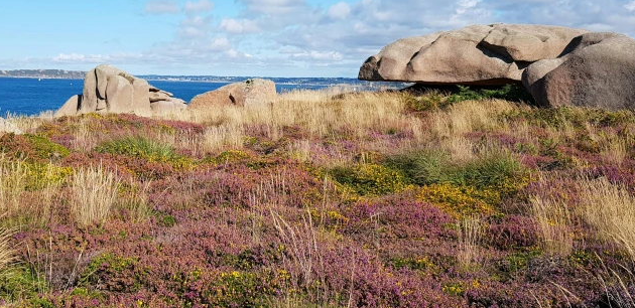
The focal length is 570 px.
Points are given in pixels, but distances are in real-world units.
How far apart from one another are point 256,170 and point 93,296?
514 cm

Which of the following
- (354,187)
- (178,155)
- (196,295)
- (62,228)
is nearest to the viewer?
(196,295)

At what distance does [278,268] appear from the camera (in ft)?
16.8

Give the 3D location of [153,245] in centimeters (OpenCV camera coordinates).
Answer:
(-166, 93, 564)

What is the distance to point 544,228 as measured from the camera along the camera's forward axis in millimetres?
6398

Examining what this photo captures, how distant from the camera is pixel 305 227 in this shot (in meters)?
5.85

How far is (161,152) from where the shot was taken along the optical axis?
36.3 feet

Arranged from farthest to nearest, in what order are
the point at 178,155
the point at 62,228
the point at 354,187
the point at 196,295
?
the point at 178,155
the point at 354,187
the point at 62,228
the point at 196,295

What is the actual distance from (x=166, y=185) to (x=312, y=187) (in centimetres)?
228

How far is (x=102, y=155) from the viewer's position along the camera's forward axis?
10.6m

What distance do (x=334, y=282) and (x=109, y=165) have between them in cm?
603

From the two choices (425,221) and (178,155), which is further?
(178,155)

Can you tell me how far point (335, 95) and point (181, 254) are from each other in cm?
2145

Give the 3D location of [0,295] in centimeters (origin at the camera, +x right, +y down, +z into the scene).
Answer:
(-269, 121, 463)

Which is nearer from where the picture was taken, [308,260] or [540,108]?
[308,260]

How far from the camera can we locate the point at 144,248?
5576 millimetres

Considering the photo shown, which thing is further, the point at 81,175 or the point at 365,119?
the point at 365,119

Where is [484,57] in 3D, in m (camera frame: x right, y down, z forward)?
(6.26, -3.63, 21.92)

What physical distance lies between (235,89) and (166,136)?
1446 cm

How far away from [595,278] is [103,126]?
12.3 metres

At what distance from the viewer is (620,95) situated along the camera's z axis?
17.1 metres

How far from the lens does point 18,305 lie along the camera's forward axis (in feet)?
14.0

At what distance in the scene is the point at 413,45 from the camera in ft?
79.7
